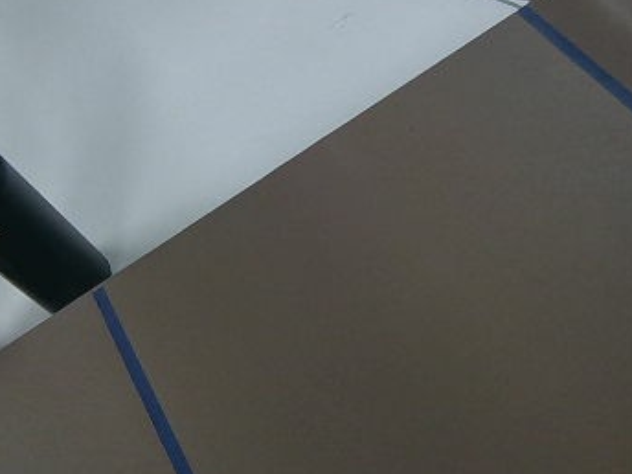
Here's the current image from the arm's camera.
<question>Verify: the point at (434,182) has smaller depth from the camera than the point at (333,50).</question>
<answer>Yep</answer>
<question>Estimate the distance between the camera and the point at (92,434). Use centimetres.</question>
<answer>59.6</answer>
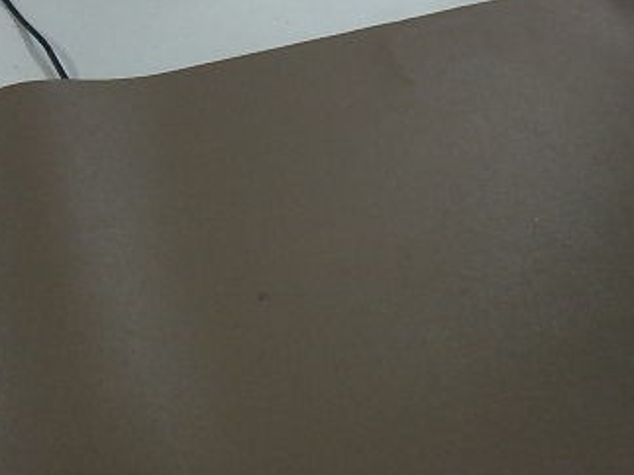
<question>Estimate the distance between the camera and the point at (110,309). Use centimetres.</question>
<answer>32.3</answer>
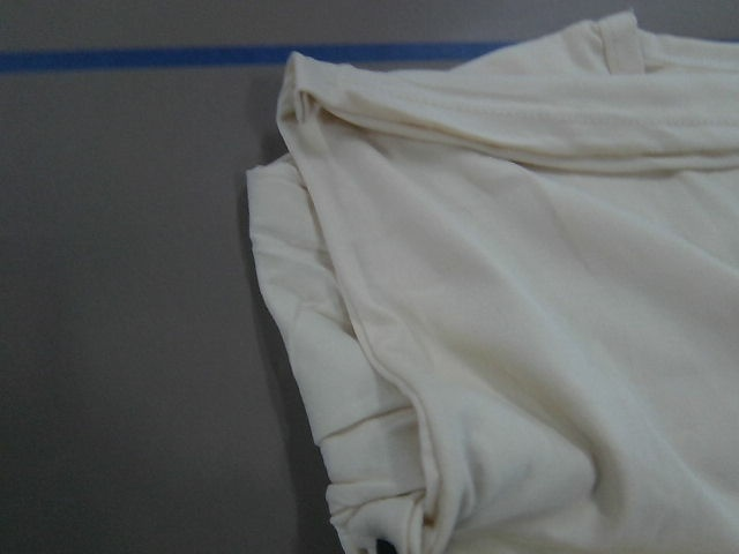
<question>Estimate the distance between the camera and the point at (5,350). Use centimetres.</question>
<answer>18.9</answer>
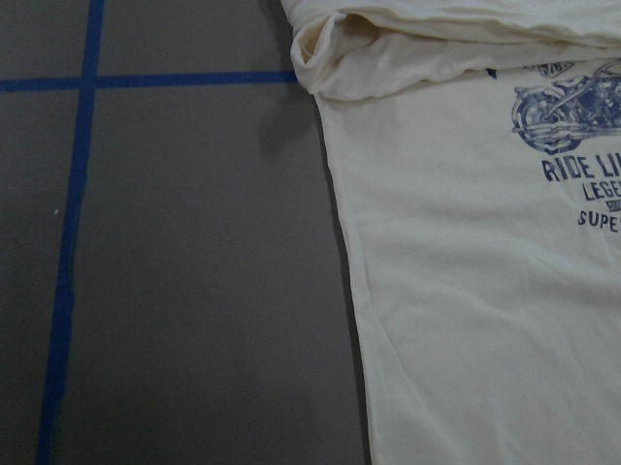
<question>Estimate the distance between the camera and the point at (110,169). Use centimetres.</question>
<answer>26.9</answer>
